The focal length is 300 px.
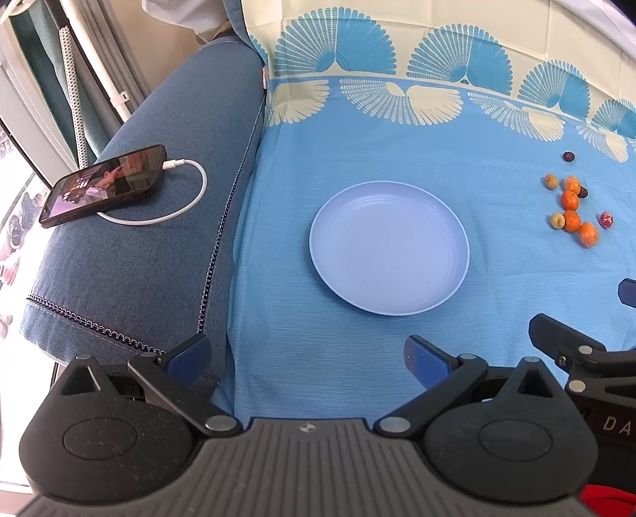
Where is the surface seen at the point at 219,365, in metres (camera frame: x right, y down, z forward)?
(-0.094, 0.104, 0.287)

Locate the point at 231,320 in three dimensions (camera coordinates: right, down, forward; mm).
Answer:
(-89, 63, 328)

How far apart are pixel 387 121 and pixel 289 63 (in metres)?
0.25

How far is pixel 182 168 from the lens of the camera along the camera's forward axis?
0.969 feet

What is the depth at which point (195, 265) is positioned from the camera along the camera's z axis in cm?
30.1

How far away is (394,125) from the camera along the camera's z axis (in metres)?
0.51

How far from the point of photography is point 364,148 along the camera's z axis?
0.48m

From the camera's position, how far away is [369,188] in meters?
0.40

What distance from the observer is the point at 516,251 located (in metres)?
0.34

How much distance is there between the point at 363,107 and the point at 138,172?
1.531ft

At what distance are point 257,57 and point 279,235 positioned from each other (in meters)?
0.43

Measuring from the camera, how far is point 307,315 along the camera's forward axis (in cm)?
33.3

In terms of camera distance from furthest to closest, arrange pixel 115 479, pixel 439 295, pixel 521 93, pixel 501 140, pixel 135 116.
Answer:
pixel 521 93, pixel 501 140, pixel 135 116, pixel 439 295, pixel 115 479

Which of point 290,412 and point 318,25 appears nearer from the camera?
point 290,412

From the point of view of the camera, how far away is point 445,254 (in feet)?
1.14

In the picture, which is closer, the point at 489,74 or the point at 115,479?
the point at 115,479

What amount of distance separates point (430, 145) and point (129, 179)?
473mm

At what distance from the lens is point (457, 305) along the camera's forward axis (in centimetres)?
31.8

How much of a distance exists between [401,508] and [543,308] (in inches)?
15.31

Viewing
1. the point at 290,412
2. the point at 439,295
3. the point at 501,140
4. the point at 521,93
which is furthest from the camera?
the point at 521,93

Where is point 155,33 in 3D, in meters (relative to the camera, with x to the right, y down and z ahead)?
(-0.483, -0.730, 0.613)

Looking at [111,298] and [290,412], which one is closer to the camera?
[111,298]

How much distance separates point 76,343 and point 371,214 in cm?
37.2
